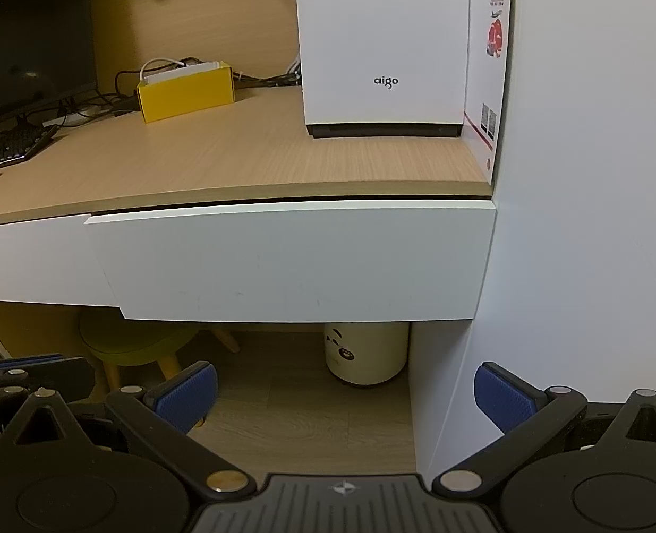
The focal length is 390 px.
- the point at (361, 80) z-depth (millimeters): 479
- the point at (152, 239) z distance from camera (millimeters): 454
- pixel of the smooth drawer: (291, 260)
